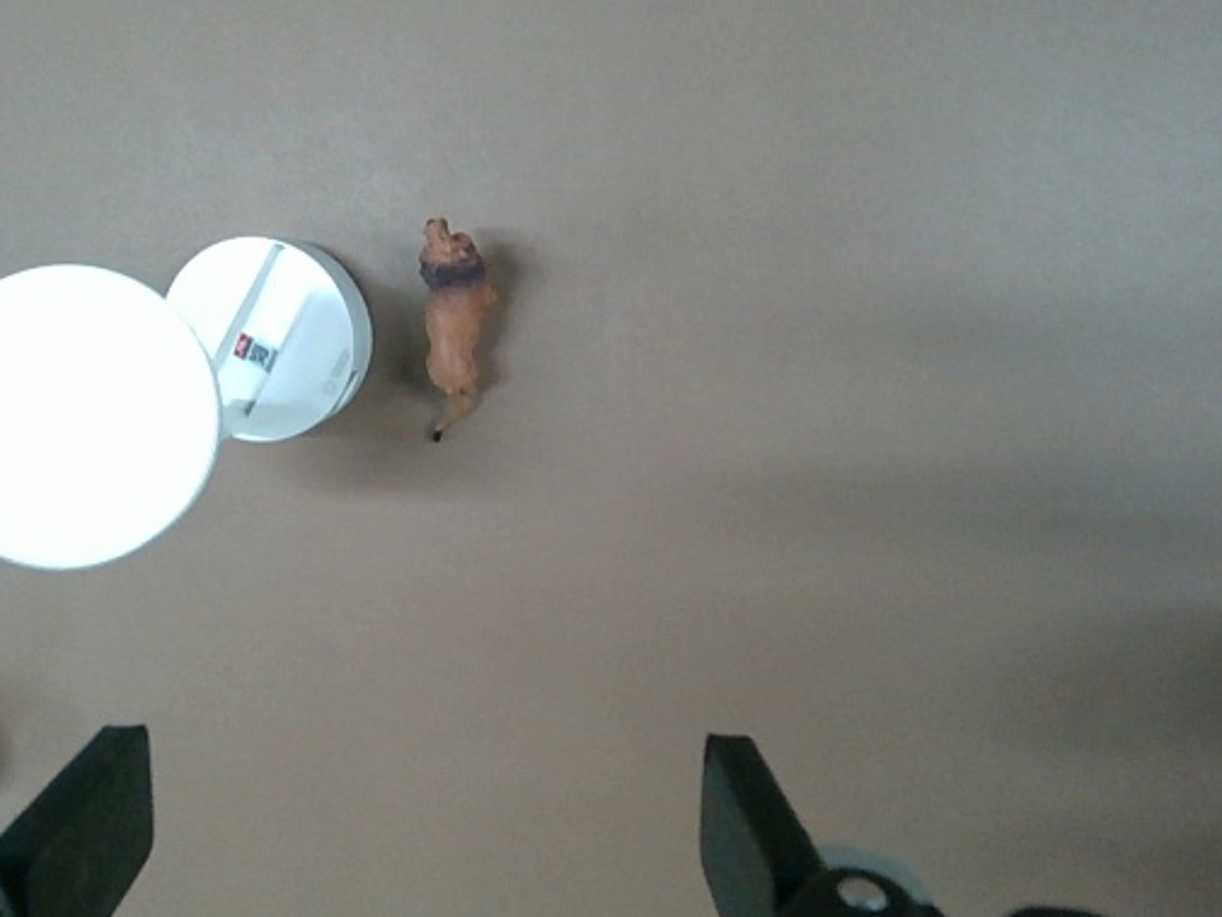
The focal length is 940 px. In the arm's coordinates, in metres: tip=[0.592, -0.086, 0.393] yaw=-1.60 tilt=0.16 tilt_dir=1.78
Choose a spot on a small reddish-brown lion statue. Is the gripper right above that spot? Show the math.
Small reddish-brown lion statue: at (460, 301)
Spot straight below the gripper: (575, 454)
Offset right in the picture ≈ -0.054 m
Offset up in the picture ≈ 0.089 m
Picture right, in the arm's axes = (cos(yaw), sin(yaw)) = (cos(-1.60), sin(-1.60)) = (-0.029, -1.000)
Picture up, in the arm's axes = (-sin(yaw), cos(yaw)) = (1.000, -0.029)
Move = offset right × picture right + offset up × picture up = -0.054 × (-0.029, -1.000) + 0.089 × (1.000, -0.029) = (0.091, 0.051) m
Target = tip + move = (0.592, -0.086) + (0.091, 0.051) = (0.683, -0.035) m
Distance to move = √(0.091² + 0.051²) = 0.104 m
Lined up (within 0.02 m)? 0.104 ≥ 0.02, so no
